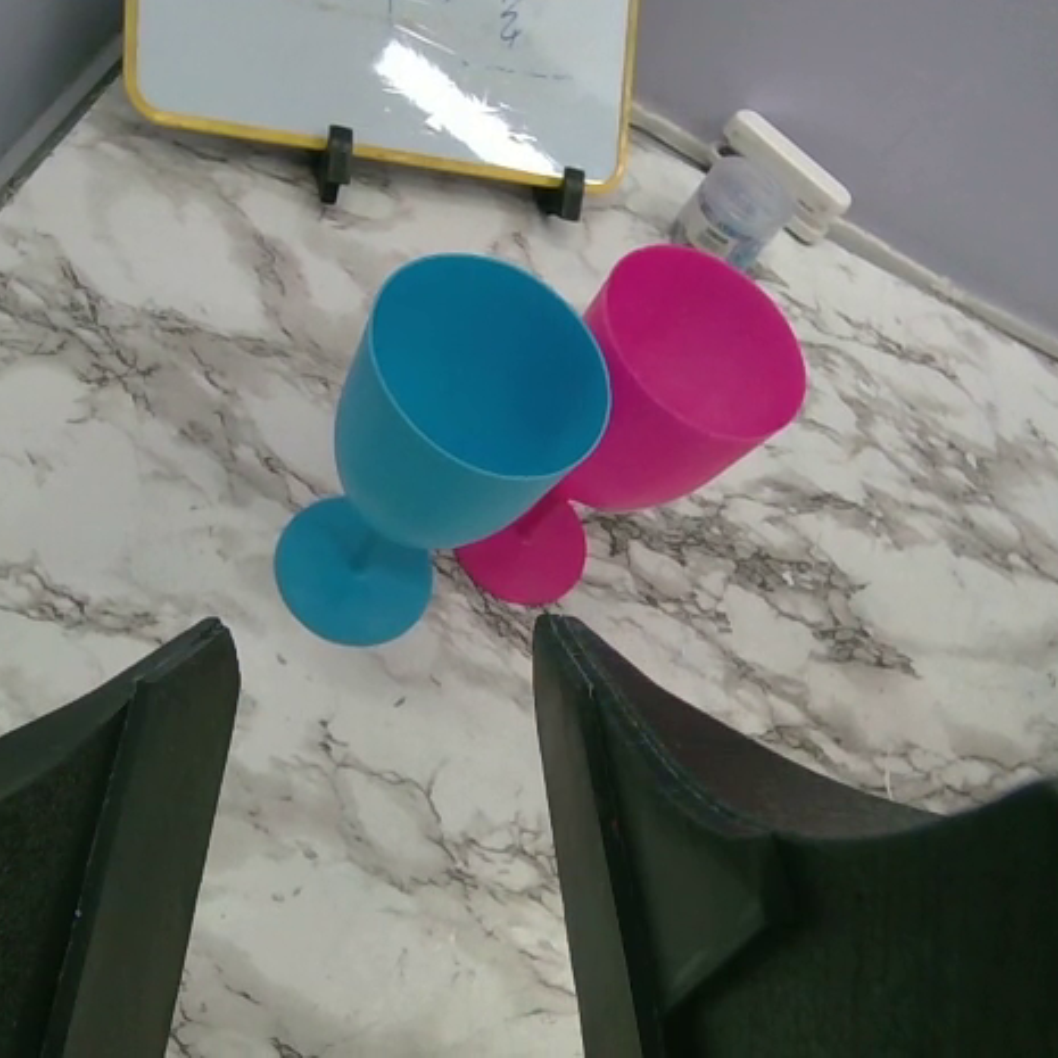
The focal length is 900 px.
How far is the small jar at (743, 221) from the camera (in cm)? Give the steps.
True size ~ 5.6 cm
Endpoints: (696, 188), (769, 240)
Size in pixels = sqrt((769 - 696)**2 + (240 - 188)**2) = 90 px
Distance = focal length * true size / size in pixels = 900 * 5.6 / 90 = 56.0 cm
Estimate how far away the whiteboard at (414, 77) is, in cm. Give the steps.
True size ~ 29.8 cm
Endpoints: (126, 77), (631, 77)
Size in pixels = 631 - 126 = 505 px
Distance = focal length * true size / size in pixels = 900 * 29.8 / 505 = 53.1 cm
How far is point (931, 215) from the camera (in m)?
0.660
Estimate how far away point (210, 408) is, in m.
0.427
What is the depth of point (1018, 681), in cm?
51.6
